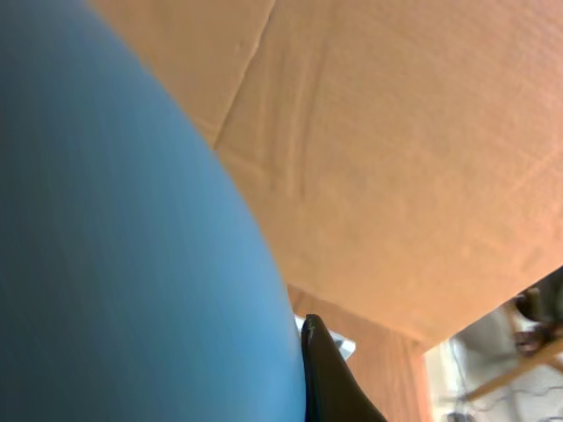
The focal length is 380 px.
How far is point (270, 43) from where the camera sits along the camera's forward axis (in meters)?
0.32

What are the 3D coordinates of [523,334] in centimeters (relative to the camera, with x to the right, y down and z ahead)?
(104.3, 53.3, 161.9)

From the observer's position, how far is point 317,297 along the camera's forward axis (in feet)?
1.74

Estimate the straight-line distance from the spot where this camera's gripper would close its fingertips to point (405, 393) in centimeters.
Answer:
47.6

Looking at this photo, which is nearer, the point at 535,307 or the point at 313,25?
the point at 313,25

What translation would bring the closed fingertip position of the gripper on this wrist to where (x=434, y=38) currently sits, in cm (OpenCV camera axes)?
(12.1, -17.1, 20.3)

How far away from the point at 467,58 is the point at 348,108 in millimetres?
103

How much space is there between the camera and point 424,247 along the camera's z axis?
1.449ft

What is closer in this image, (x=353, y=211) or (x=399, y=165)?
(x=399, y=165)

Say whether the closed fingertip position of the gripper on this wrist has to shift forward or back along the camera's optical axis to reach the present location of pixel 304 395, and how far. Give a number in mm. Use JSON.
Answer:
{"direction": "back", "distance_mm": 30}

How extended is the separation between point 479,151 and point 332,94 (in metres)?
0.15

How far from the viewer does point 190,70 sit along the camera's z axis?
1.132 ft

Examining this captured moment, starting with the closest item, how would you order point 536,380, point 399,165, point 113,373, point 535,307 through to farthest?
1. point 113,373
2. point 399,165
3. point 535,307
4. point 536,380

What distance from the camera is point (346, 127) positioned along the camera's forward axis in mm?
359

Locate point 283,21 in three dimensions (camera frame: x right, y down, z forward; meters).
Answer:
(0.002, -0.154, 0.307)

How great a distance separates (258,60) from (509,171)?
0.849 feet

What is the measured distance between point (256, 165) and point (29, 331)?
0.36 meters

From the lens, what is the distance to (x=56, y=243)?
52 mm

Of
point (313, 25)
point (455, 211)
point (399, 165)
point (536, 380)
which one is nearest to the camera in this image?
point (313, 25)

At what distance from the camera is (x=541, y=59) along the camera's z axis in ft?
0.97

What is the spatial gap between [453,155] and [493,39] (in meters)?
0.11

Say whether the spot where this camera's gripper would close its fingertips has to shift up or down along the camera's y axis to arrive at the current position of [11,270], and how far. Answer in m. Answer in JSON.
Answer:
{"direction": "up", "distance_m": 0.027}

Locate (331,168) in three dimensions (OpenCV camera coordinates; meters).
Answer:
(0.051, -0.044, 0.391)

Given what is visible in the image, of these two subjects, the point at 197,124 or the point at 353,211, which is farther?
the point at 353,211

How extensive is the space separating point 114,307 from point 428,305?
51.5 cm

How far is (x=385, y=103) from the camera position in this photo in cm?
33.8

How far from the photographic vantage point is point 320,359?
0.07m
